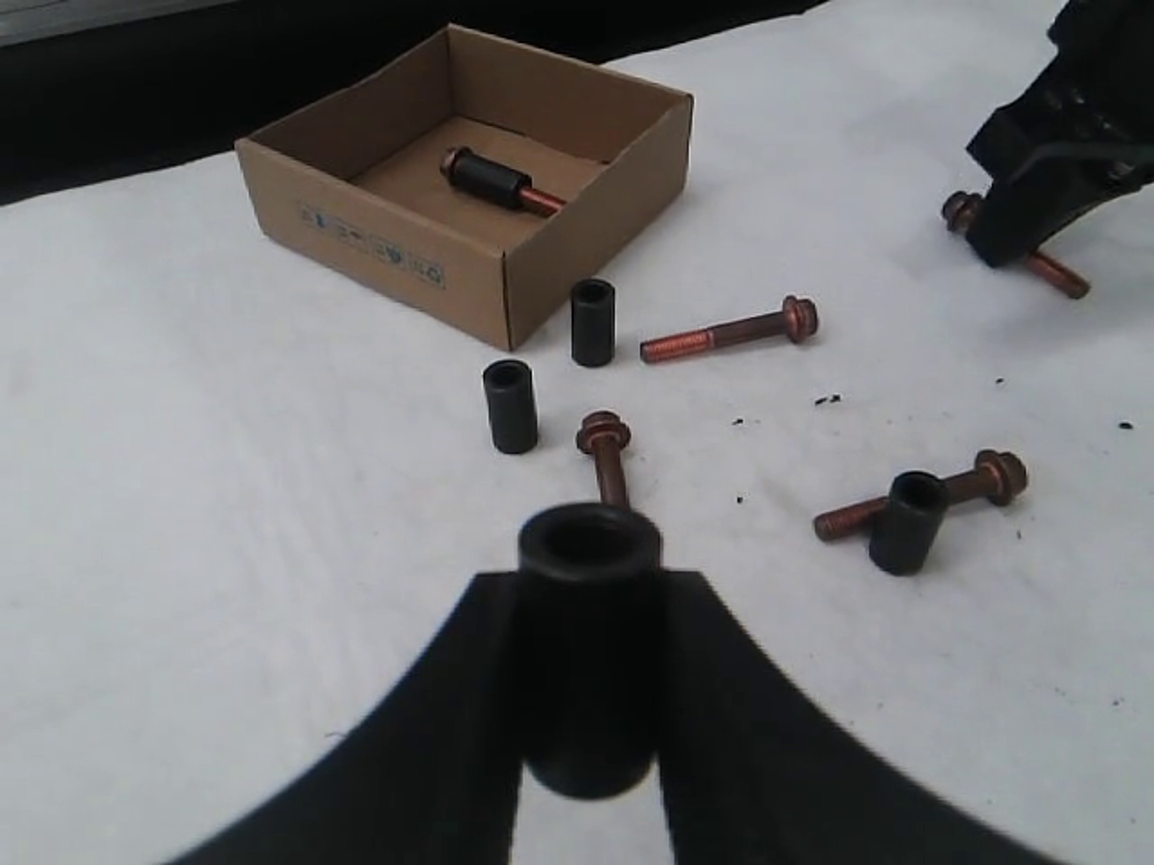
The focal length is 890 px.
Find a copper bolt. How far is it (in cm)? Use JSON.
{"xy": [796, 319], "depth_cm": 36.3}
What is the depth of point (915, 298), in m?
0.39
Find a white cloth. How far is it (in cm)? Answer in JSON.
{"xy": [258, 491], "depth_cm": 32.0}
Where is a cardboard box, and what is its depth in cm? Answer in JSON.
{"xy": [350, 190], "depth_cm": 36.4}
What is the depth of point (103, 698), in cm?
26.6
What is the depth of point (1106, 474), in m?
0.32
